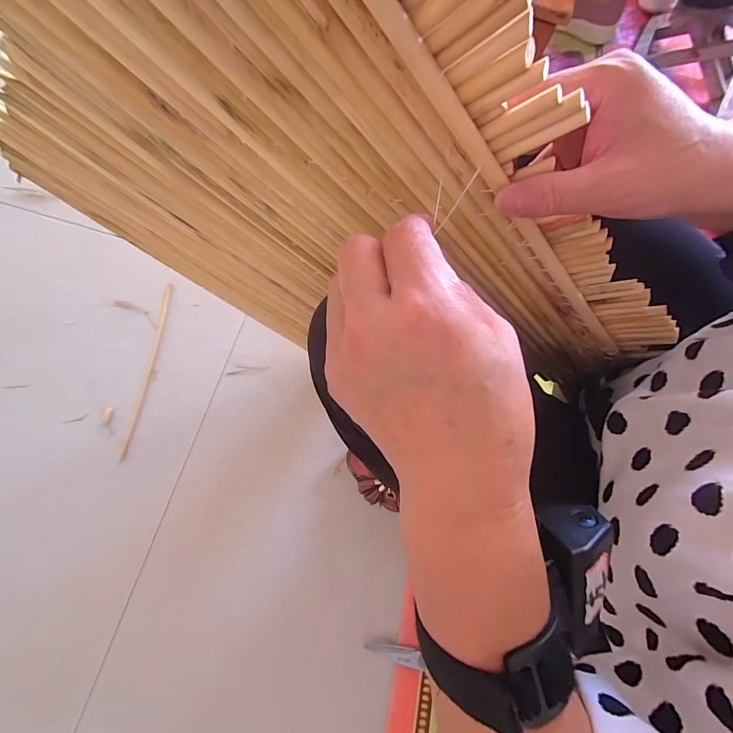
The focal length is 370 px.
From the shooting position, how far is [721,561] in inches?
6.54

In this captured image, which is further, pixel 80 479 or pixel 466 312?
pixel 80 479

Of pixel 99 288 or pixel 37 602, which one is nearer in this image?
pixel 37 602

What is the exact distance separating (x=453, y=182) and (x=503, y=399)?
0.441 ft

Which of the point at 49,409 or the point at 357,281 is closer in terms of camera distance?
the point at 357,281

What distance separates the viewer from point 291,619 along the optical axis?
1.952ft

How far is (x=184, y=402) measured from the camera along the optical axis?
2.163 ft

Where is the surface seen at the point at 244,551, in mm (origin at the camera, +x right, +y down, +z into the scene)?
(-202, 306, 612)

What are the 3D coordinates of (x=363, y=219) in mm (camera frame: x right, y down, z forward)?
(-2, -104, 260)

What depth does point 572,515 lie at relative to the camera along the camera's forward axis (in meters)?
0.187

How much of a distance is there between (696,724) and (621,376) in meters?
0.234

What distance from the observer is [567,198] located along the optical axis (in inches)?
7.34

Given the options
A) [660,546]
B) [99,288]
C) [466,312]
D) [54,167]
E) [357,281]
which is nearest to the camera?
[466,312]

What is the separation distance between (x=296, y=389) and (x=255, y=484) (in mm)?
183

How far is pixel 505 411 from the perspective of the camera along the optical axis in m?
0.133

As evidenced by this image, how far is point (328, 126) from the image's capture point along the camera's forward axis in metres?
0.198

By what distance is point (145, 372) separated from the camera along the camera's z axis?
2.180 ft

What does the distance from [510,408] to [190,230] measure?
0.359 metres

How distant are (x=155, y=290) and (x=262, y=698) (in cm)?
71.3

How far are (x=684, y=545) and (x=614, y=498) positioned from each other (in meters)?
0.066

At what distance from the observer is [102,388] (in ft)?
2.165

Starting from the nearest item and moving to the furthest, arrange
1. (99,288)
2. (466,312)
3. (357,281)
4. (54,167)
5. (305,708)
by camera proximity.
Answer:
(466,312), (357,281), (54,167), (305,708), (99,288)

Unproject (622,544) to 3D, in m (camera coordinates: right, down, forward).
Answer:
(0.157, 0.109, 0.227)
